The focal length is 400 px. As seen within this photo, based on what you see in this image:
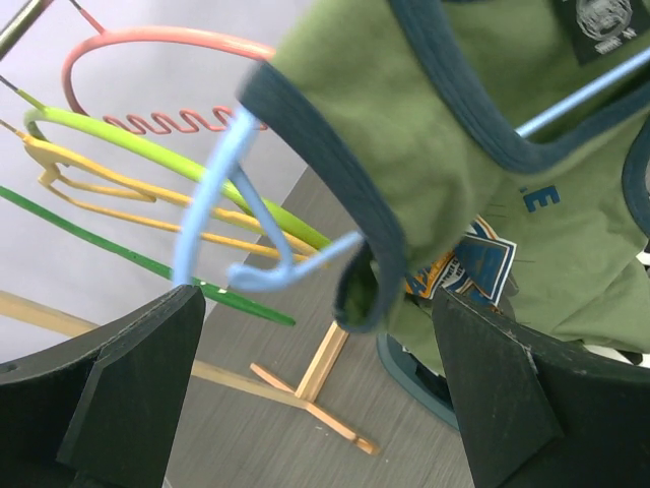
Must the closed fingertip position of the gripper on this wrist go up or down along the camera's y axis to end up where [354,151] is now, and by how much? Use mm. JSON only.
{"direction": "up", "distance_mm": 52}

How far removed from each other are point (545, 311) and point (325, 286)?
0.445m

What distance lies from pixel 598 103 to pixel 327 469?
0.566m

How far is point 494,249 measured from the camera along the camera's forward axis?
349 millimetres

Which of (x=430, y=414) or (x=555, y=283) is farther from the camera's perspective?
(x=430, y=414)

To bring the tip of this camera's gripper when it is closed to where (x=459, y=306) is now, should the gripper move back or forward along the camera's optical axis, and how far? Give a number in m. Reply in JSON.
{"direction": "back", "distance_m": 0.027}

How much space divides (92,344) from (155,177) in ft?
2.191

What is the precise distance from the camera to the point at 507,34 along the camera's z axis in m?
0.174

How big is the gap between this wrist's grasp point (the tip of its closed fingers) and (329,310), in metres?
0.568

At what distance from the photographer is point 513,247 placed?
34.4 cm

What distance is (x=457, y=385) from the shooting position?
0.404ft

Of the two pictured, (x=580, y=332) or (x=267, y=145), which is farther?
(x=267, y=145)

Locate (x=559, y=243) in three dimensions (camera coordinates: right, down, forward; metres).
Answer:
(0.203, -0.002, 0.345)

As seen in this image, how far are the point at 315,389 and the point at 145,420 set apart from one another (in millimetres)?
565

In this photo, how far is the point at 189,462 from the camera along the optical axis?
0.707m

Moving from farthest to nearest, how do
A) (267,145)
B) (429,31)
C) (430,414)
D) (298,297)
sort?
(267,145), (298,297), (430,414), (429,31)

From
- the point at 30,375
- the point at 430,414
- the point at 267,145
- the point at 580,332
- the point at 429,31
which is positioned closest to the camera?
the point at 30,375

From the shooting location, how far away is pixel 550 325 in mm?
336

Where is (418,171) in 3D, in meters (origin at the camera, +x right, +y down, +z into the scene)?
(0.037, -0.029, 0.157)

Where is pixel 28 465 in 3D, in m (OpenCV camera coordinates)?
(-0.048, 0.035, 0.064)

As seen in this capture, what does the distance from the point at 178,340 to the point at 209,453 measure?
0.679 metres

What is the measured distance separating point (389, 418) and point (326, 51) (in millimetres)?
547

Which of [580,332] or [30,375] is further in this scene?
[580,332]

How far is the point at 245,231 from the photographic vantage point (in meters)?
0.866

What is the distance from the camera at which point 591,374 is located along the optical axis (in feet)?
0.214

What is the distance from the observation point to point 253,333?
2.534 feet

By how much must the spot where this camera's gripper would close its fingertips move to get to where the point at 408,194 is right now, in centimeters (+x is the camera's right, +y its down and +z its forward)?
(3.7, -3.9, 1.1)
